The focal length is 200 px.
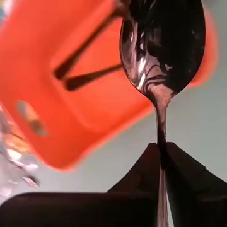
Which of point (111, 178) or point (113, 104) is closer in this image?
point (113, 104)

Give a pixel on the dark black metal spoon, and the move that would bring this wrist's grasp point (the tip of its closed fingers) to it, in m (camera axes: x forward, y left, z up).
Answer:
(163, 46), offset (-0.018, 0.003, 0.050)

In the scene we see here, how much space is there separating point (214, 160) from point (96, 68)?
0.178 m

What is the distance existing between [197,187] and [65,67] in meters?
0.247

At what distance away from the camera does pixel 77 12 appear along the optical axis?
0.224 m

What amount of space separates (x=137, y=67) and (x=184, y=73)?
0.070ft

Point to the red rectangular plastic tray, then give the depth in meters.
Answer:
[33,82], 0.257 meters

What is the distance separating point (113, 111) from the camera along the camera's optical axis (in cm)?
26.0

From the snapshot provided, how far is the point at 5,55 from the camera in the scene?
8.93 inches

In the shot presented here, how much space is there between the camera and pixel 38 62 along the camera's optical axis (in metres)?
0.264

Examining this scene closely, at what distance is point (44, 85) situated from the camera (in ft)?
0.885

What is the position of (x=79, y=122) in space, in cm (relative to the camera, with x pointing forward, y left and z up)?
(27.4, 4.3, -1.1)

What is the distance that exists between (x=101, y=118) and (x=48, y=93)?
7.3cm

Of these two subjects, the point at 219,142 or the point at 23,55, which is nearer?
the point at 219,142

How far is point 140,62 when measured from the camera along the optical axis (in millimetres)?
92

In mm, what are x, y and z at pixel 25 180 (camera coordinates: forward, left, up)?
(383, 154, -118)

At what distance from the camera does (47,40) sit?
0.241 meters

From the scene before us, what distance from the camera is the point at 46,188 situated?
1.193 feet
